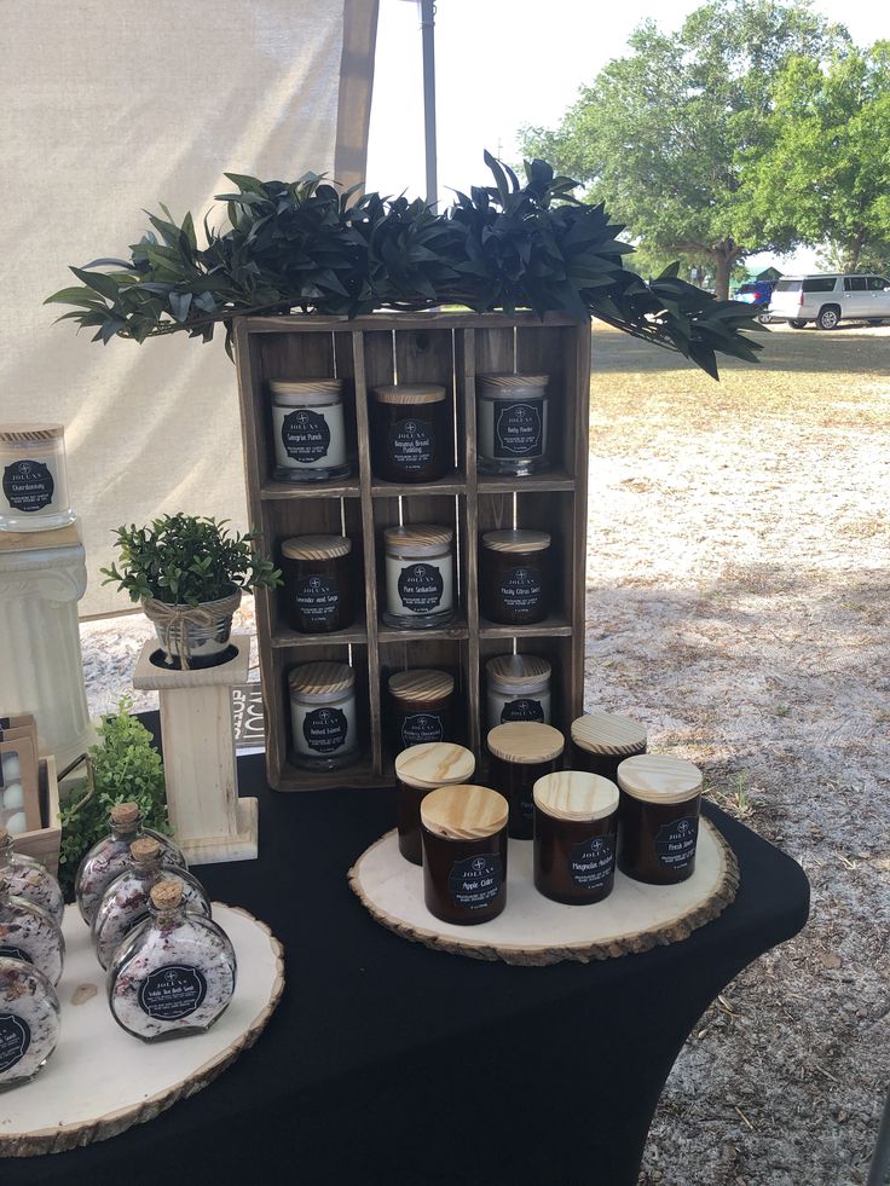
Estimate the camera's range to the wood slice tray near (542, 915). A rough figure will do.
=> 124 centimetres
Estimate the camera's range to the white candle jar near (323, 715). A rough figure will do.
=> 146 centimetres
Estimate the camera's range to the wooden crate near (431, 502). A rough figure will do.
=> 151 centimetres
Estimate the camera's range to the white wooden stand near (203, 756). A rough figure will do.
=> 133 centimetres
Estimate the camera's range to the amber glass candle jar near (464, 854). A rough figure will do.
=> 121 centimetres
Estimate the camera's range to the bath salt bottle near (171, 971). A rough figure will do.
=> 108 centimetres
